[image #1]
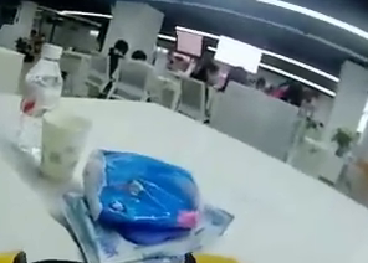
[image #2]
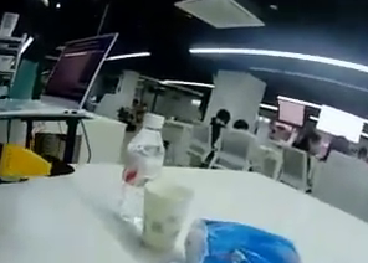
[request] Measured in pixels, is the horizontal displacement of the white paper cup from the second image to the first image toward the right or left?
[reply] left
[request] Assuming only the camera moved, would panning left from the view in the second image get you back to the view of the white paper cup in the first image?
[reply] no
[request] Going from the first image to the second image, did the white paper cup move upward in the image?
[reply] no
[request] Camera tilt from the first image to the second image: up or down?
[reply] up
